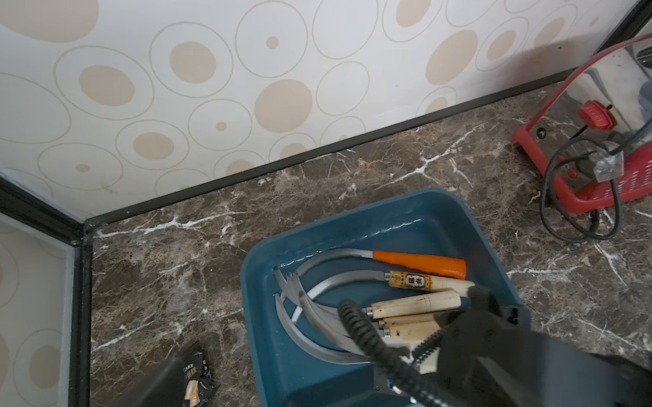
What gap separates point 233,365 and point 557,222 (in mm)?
579

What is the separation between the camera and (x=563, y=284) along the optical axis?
45.5 cm

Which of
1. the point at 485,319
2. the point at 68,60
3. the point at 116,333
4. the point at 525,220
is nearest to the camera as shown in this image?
the point at 485,319

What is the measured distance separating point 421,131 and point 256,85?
34.2 cm

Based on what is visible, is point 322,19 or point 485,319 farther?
point 322,19

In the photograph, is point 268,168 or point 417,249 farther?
point 268,168

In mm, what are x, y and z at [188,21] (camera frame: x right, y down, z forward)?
(-168, -209, 357)

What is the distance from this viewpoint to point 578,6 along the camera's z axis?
56.2cm

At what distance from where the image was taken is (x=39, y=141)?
405mm

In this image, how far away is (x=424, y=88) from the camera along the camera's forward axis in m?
0.60

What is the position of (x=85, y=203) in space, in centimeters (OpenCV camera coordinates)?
(-43.0, 0.0, 51.7)

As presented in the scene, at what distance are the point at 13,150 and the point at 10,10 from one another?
0.644 ft

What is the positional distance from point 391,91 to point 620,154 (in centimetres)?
35.6

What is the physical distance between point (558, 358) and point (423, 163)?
46.3 centimetres

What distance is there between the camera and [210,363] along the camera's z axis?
16.29 inches

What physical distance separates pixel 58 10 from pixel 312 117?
35.6cm

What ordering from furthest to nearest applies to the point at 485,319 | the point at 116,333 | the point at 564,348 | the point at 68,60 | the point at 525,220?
1. the point at 525,220
2. the point at 116,333
3. the point at 68,60
4. the point at 485,319
5. the point at 564,348

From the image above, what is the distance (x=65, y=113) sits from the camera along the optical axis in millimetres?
390

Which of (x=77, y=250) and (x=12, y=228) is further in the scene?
(x=77, y=250)

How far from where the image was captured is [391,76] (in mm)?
543

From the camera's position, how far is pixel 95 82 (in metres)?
0.37

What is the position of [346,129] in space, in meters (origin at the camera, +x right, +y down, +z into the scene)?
(0.043, -0.145, 0.607)

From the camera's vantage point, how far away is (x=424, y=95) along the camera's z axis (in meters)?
0.61
